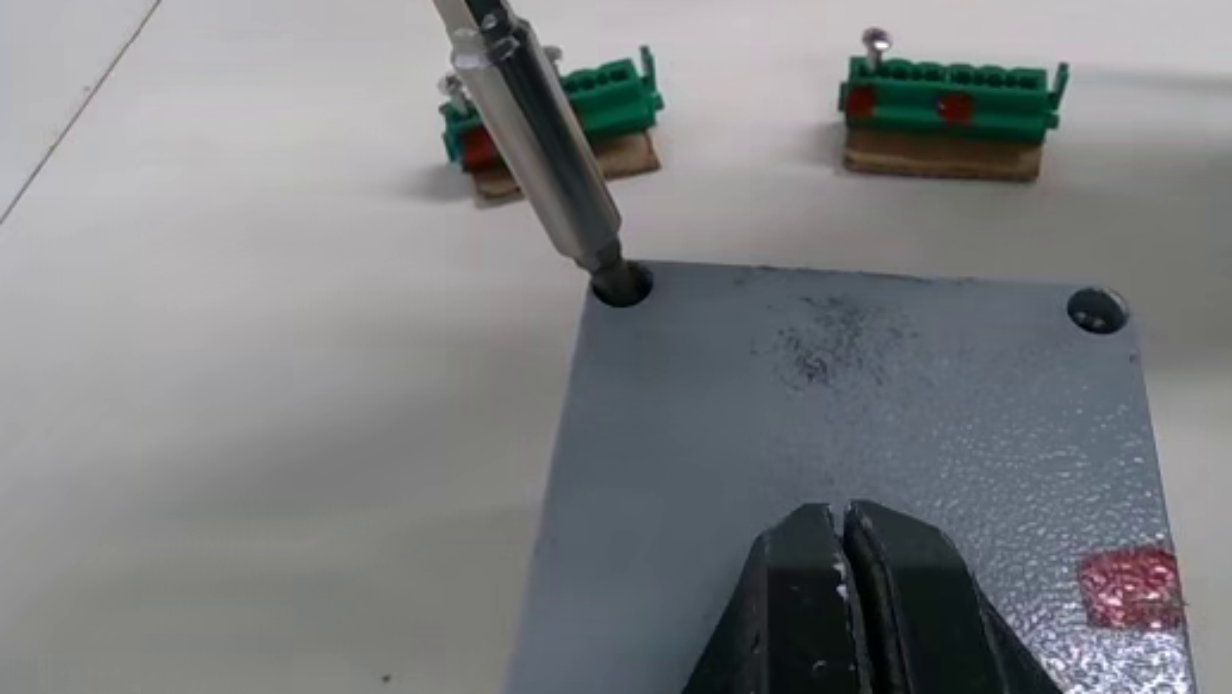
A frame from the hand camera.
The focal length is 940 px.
Prompt: Tell me the width of the red sticker at (1128, 587) in the real world. (Unit: inches)
Response: 0.4

Prompt: Estimate the camera's range to the red sticker at (1128, 587). (Unit: inches)
Response: 3.9

